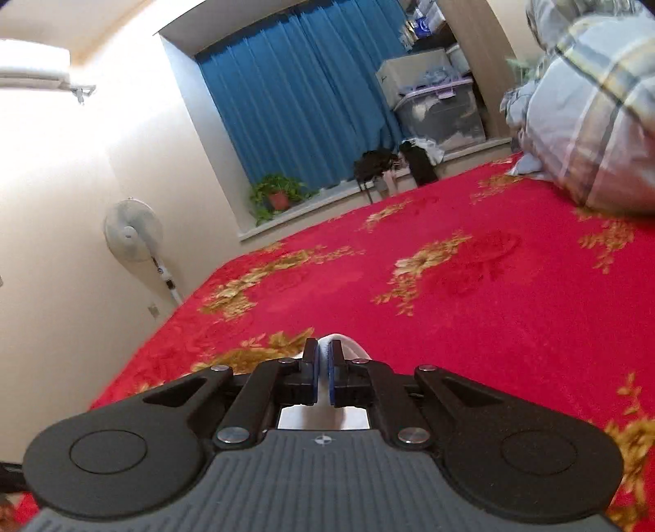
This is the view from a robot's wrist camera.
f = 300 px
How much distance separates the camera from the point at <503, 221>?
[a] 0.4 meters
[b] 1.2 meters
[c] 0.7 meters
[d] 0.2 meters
c
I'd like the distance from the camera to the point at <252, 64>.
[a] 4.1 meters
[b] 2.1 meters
b
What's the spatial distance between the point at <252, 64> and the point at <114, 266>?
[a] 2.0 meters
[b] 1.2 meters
a
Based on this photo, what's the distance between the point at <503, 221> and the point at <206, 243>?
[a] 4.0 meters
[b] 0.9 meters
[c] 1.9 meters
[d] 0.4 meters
c
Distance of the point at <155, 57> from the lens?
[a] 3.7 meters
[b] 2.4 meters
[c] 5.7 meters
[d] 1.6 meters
d
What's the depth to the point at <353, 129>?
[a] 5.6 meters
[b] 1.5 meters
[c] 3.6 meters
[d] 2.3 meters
d
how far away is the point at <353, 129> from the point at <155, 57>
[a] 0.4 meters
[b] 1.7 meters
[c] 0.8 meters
b
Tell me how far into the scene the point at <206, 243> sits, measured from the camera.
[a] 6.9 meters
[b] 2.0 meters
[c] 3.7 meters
b
